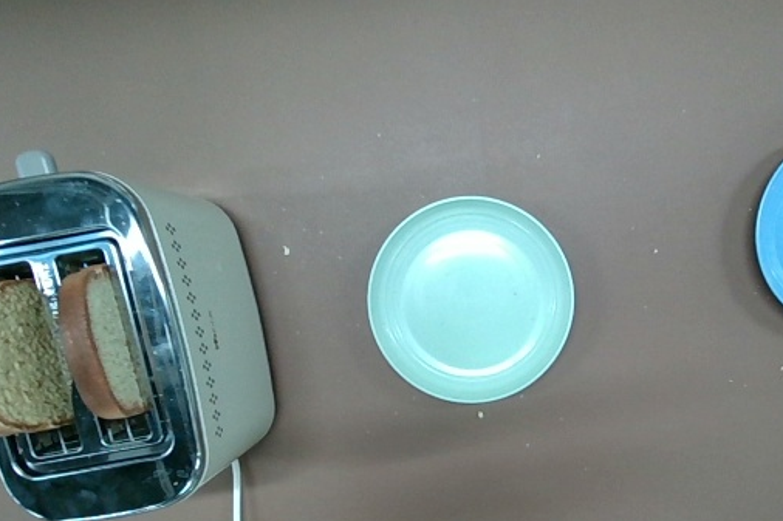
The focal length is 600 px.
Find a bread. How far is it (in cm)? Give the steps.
Location: (27, 395)
Endpoints: (27, 280), (27, 430)
Span in the image = 430 - 280 = 150 px
Real span ≈ 10.8 cm
Depth = focal length · real span / span in the image = 600 · 10.8 / 150 = 43.2 cm
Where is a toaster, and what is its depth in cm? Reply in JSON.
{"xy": [50, 221], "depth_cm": 41.0}
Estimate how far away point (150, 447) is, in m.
0.436
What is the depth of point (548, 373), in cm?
61.6
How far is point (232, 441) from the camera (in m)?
0.500
